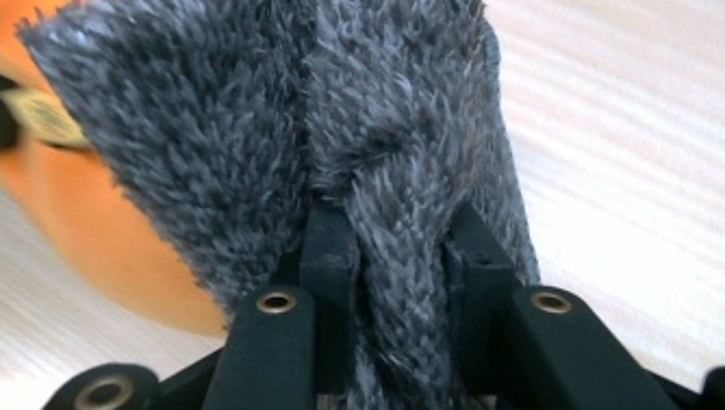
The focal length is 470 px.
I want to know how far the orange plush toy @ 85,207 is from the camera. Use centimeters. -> 9.3 cm.
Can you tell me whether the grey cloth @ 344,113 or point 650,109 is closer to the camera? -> The grey cloth @ 344,113.
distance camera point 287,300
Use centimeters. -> 7.1 cm.
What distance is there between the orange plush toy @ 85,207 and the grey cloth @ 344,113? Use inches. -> 2.2 in.
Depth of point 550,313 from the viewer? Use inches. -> 2.7 in.
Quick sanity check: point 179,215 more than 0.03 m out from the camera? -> Yep.
